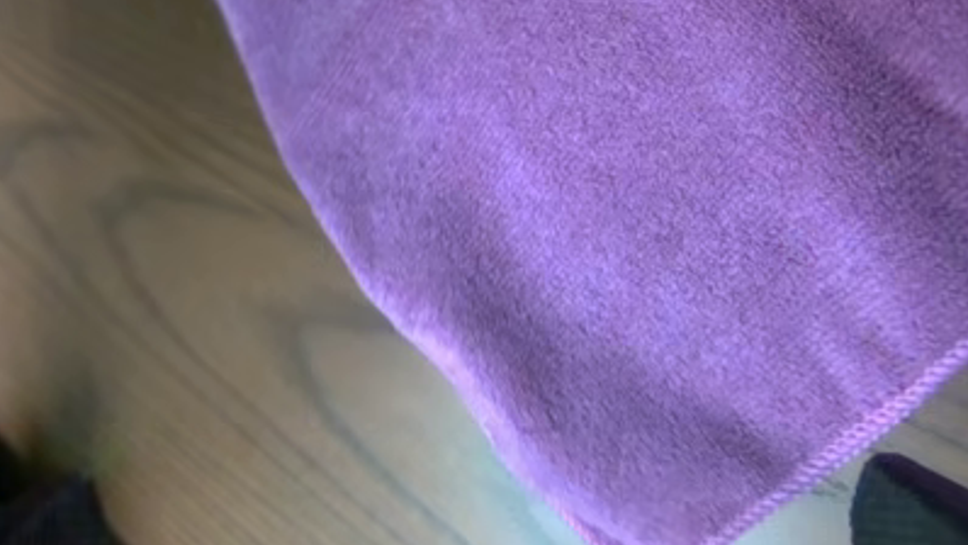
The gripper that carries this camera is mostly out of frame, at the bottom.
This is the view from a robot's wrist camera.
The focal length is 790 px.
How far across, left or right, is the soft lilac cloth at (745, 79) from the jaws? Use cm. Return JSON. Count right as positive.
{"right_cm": 6.2}
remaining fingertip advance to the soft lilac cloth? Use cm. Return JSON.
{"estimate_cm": 10.0}
